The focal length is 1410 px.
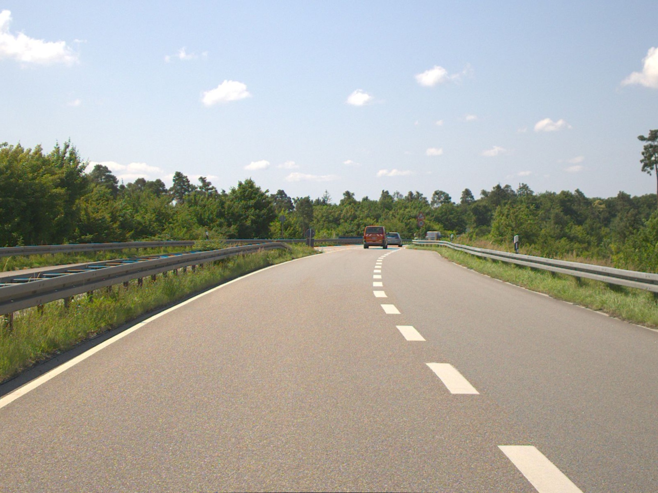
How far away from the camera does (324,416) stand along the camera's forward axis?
37.6 ft

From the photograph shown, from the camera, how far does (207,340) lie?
18.9 metres

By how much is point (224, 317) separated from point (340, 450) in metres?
14.1

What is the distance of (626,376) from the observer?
49.3 ft

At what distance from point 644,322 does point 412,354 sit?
293 inches

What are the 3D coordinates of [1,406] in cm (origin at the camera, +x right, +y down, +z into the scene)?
(-275, 133, 1178)

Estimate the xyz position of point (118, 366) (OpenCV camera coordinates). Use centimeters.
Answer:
(-228, 129, 1529)

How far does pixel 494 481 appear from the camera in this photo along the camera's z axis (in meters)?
8.54

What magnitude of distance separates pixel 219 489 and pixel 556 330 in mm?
13782

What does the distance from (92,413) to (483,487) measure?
4199 mm

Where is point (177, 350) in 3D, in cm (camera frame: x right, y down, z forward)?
(-186, 127, 1731)

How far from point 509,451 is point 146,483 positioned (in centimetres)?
273

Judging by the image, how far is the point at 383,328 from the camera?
21448 mm

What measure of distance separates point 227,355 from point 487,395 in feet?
15.0

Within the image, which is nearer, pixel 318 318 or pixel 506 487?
pixel 506 487

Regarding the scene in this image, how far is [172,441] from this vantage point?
32.9 ft

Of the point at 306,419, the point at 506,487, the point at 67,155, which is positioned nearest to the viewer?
the point at 506,487

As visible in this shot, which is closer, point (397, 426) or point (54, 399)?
point (397, 426)

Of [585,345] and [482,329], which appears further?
[482,329]

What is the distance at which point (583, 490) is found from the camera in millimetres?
8296

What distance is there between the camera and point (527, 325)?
74.0ft

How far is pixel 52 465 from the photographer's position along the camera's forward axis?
8.88m

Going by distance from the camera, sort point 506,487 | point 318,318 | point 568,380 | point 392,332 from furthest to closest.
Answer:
point 318,318, point 392,332, point 568,380, point 506,487
